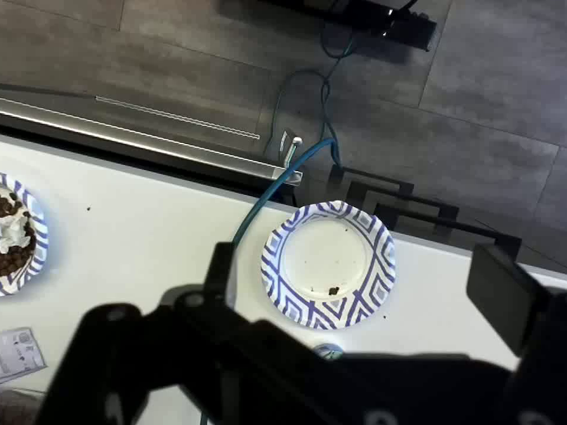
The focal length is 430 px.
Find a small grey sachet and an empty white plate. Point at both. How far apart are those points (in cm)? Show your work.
Small grey sachet: pixel (10, 355), depth ≈ 54.5 cm
Empty white plate: pixel (322, 254), depth ≈ 51.4 cm
Difference across the image ≈ 41.0 cm
Depth difference = 54.5 - 51.4 = 3.1 cm
Distance = sqrt(difference across the image^2 + depth difference^2) = sqrt(41.0^2 + 3.1^2) = 41.1 cm
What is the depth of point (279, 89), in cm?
130.3
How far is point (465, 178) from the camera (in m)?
1.372
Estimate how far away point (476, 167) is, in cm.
136.4
